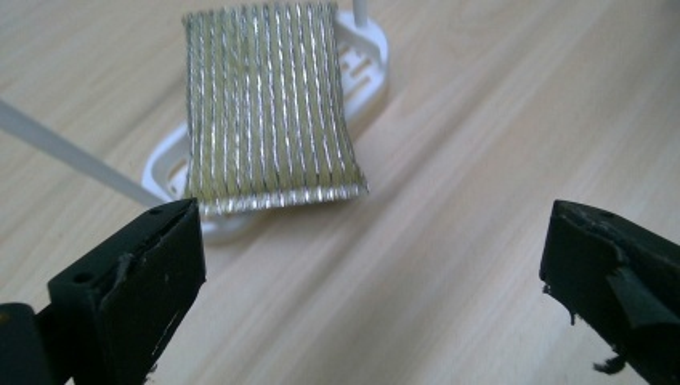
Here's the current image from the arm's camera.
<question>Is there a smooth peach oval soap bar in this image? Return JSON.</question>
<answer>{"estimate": false}</answer>
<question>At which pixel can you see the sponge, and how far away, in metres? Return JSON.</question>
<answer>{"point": [268, 113], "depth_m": 0.18}</answer>
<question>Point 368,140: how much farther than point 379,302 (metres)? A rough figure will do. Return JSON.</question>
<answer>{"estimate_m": 0.03}</answer>
